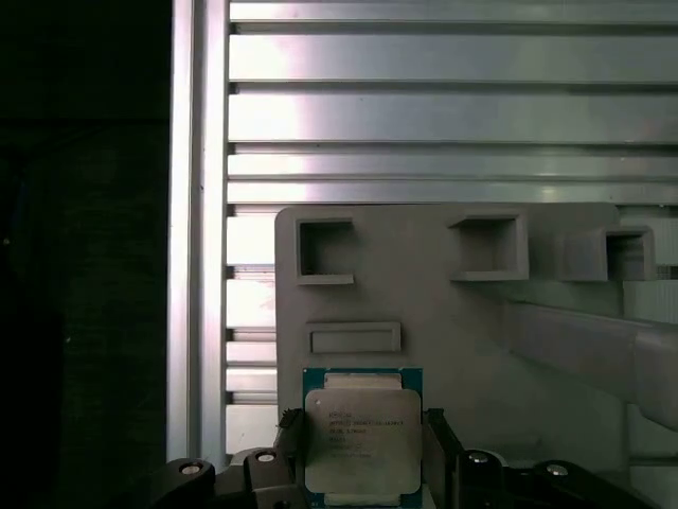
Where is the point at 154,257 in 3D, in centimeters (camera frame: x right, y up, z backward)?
(-48.4, 0.8, -110.2)

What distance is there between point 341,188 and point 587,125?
164 millimetres

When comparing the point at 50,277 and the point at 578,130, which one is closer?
the point at 578,130

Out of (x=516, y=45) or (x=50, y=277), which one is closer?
(x=516, y=45)

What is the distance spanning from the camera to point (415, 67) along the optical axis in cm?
27.0

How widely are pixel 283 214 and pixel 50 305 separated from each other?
1.13 meters

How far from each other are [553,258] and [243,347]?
0.20 meters

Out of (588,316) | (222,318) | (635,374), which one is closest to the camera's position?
(635,374)

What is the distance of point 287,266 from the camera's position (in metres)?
0.26

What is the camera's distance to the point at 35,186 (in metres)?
1.11

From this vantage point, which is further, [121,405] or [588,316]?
[121,405]

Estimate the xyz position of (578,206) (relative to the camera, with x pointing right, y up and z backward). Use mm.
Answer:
(153, 34, -263)

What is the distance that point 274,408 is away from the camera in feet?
0.87

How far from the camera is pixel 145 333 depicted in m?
1.10

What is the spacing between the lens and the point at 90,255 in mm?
1107

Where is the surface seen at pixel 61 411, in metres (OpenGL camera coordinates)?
(-0.730, -0.402, -1.099)

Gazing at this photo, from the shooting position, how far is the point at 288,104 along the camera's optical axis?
0.27m

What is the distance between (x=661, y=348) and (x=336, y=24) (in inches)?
9.96

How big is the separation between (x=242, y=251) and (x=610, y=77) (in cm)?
26.4

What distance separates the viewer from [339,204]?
27.0cm

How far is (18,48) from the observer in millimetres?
1118

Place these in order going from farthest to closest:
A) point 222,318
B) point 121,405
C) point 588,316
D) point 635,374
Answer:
1. point 121,405
2. point 222,318
3. point 588,316
4. point 635,374

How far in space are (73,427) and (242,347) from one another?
1117mm
